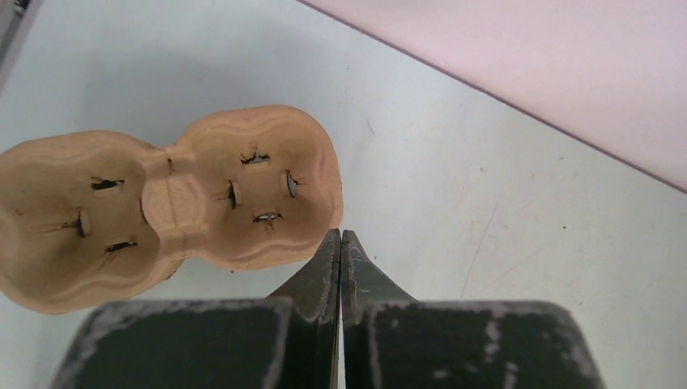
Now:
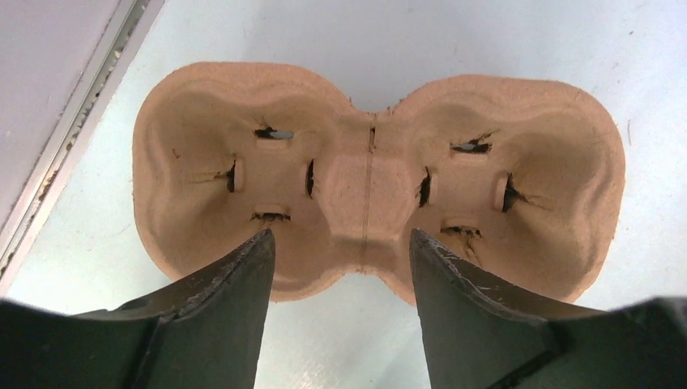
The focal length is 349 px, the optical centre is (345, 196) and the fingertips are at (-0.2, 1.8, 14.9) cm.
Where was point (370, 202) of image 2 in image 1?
[174, 205]
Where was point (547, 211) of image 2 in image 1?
[306, 185]
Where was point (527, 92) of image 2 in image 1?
[257, 114]
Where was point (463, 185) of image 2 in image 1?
[259, 186]
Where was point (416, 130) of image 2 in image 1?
[202, 154]
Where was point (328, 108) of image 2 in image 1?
[132, 153]
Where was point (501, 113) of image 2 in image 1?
[246, 131]
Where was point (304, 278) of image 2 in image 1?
[144, 274]
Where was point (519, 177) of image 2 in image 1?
[292, 170]
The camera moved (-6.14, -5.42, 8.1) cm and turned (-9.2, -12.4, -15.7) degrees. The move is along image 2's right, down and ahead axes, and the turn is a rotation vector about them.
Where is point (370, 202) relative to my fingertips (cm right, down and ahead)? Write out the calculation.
In image 1: (174, 205)
Lens distortion: small
With the camera's turn undone = (174, 205) rotated by (9.2, 12.4, 15.7) degrees = (268, 116)
Parallax in x = 268 - 370 = -102 px
Pixels from centre = 268 - 345 = -77 px
Depth = (focal length * move right - pixels from centre * move ahead) / parallax = (349 * (-6.14) - (-77) * 8.1) / (-102) = (-2142.86 - (-623.7)) / (-102) = -1519.16 / (-102) = 14.9 cm
Right of the camera = (x - centre x) * depth / focal length = (370 - 345) * 14.9 / 349 = 1.1 cm
Down from the camera = (y - centre y) * depth / focal length = (202 - 196) * 14.9 / 349 = 0.3 cm
From the fingertips = (right, down, depth) - fingertips = (1.1, 0.3, 14.9) - (-0.2, 1.8, 14.9) = (1.3, -1.5, 0.0) cm
Is that point where the fingertips would close? maybe
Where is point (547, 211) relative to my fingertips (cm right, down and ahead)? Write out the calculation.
In image 1: (306, 185)
Lens distortion: small
With the camera's turn undone = (306, 185) rotated by (9.2, 12.4, 15.7) degrees = (393, 129)
Parallax in x = 393 - 547 = -154 px
Pixels from centre = 393 - 345 = 48 px
Depth = (focal length * move right - pixels from centre * move ahead) / parallax = (349 * (-6.14) - 48 * 8.1) / (-154) = (-2142.86 - 388.8) / (-154) = -2531.66 / (-154) = 16.4 cm
Right of the camera = (x - centre x) * depth / focal length = (547 - 345) * 16.4 / 349 = 9.5 cm
Down from the camera = (y - centre y) * depth / focal length = (211 - 196) * 16.4 / 349 = 0.7 cm
From the fingertips = (right, down, depth) - fingertips = (9.5, 0.7, 16.4) - (-0.2, 1.8, 14.9) = (9.7, -1.1, 1.5) cm
Is that point where the fingertips would close? no
